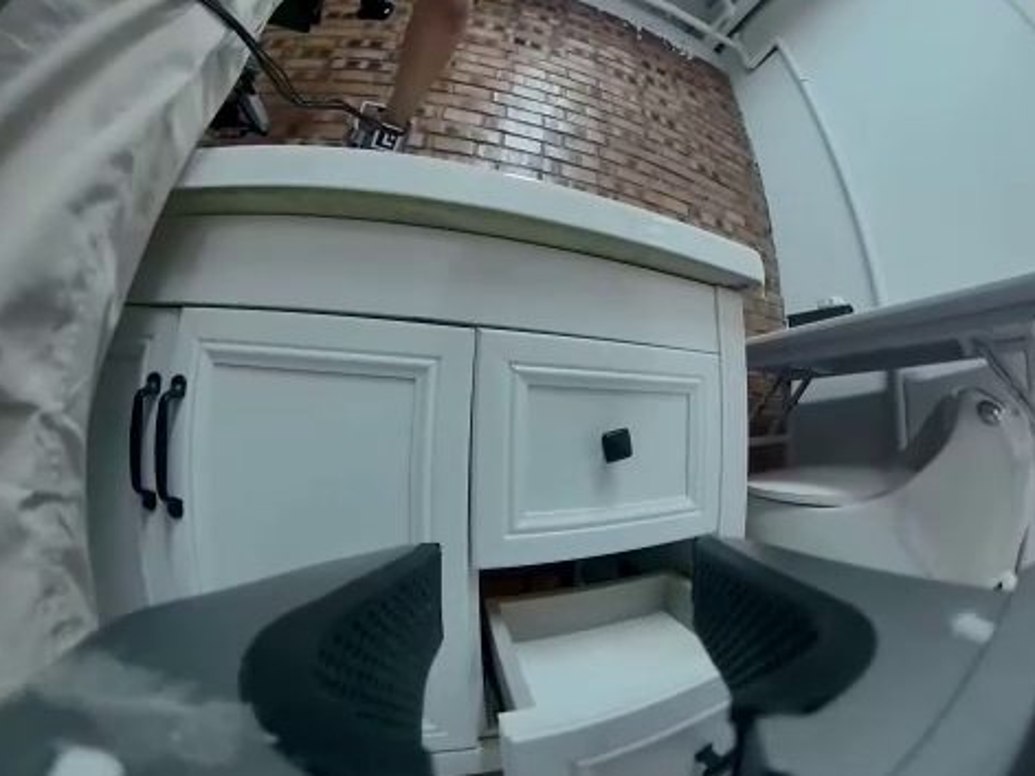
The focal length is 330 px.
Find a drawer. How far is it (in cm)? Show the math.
Position in the image: (550, 497)
Opposite edges: (596, 341), (596, 555)
Span in the image = 555 − 341 = 214 px
True span ≈ 21.3 cm
Depth = focal length × true span ÷ span in the image = 330 × 21.3 ÷ 214 = 32.8 cm
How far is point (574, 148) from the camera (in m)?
0.878
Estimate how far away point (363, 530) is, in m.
0.242
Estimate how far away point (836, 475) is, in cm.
61.4
